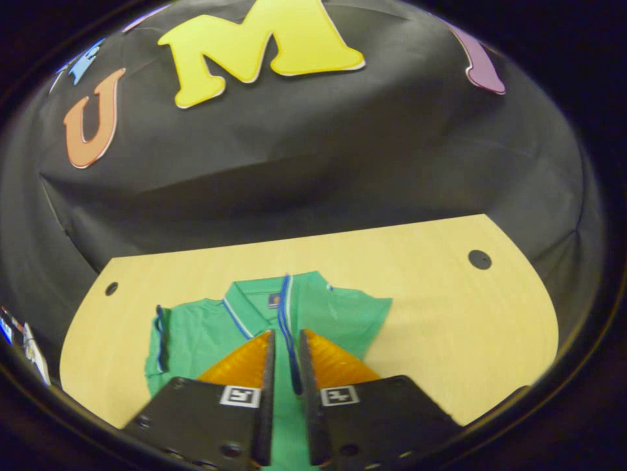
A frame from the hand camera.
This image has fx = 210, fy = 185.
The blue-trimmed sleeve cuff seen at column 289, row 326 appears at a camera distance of 10.2in.
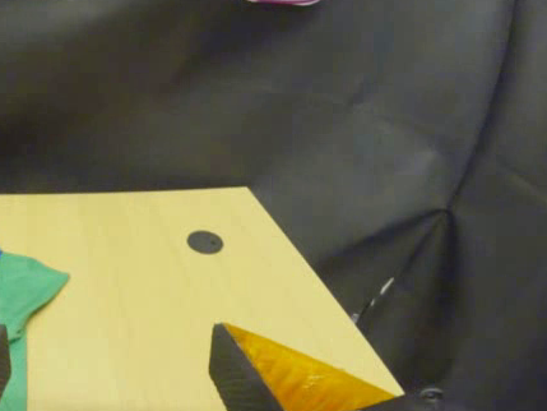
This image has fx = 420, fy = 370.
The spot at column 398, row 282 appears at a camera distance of 35.0in.
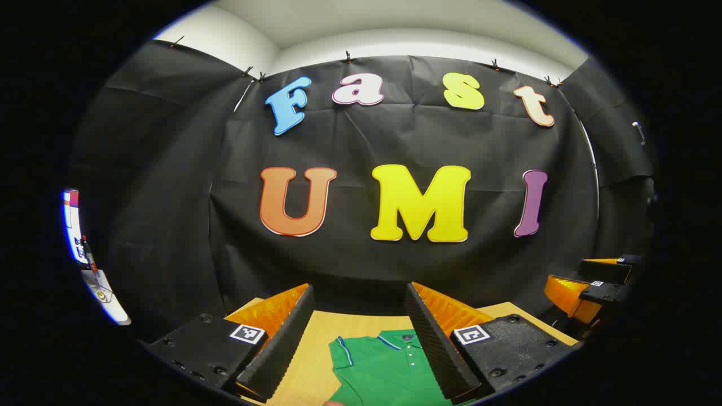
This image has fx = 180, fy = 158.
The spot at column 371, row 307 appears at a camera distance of 23.7in.
